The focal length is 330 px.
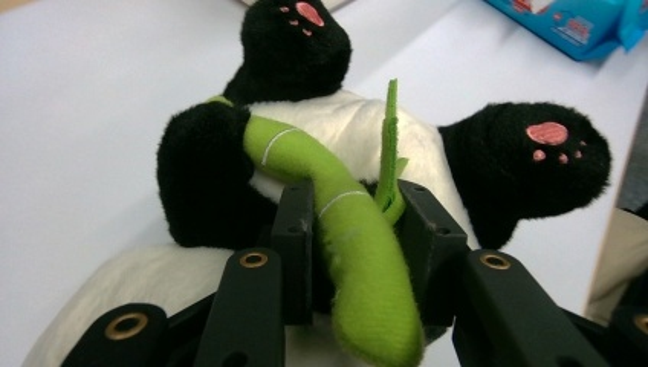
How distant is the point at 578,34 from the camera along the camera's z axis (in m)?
0.34

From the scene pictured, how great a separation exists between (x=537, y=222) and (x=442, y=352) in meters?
0.13

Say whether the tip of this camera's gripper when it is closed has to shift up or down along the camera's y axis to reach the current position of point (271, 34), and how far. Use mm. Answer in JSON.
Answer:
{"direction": "up", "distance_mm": 70}

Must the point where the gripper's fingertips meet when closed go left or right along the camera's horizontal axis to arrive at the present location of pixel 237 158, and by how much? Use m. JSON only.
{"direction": "left", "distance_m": 0.037}

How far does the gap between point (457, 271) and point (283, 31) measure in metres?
0.11

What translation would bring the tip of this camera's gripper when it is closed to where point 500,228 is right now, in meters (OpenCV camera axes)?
(0.053, 0.008, 0.003)

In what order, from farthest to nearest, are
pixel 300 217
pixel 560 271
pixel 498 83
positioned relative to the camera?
pixel 498 83
pixel 560 271
pixel 300 217

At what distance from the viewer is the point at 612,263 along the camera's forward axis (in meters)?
0.36

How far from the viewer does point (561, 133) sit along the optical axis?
0.12 meters

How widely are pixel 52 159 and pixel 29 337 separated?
0.11 meters

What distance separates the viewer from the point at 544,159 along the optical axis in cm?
11.7

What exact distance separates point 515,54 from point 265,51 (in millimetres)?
330

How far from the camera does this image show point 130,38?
0.29 metres

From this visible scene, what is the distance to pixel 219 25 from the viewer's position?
1.048ft

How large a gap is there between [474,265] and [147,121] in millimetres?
253

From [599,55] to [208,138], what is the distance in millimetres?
426

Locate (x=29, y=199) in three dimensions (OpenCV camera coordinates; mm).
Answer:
(-185, 10, 207)

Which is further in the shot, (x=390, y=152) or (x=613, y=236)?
(x=613, y=236)

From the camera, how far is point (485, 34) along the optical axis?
14.45 inches

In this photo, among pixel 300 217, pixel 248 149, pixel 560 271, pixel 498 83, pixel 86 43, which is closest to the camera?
pixel 300 217

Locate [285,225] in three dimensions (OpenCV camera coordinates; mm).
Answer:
(-9, 9, 74)

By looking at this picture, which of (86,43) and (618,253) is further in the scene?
(618,253)

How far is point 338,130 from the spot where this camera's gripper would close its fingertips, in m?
0.03

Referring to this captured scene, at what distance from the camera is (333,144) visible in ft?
0.37

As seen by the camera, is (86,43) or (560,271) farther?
(86,43)

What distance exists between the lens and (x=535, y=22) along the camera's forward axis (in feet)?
1.20

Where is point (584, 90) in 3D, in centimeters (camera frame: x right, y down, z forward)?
(26.5, -9.5, 33.4)
